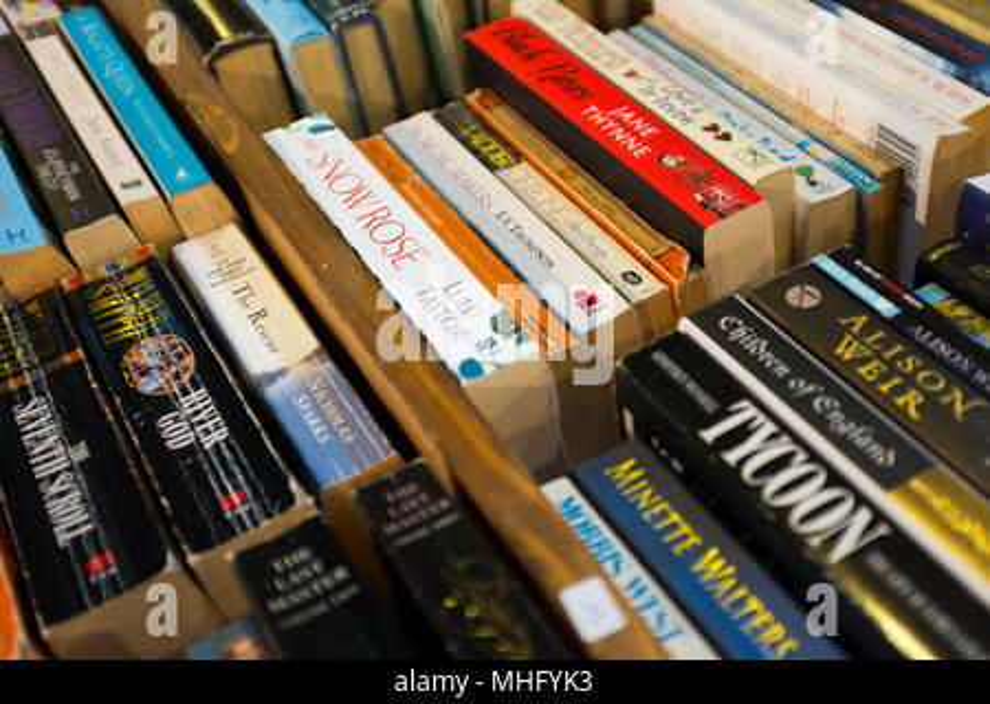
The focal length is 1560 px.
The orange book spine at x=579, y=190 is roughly 17 mm across.
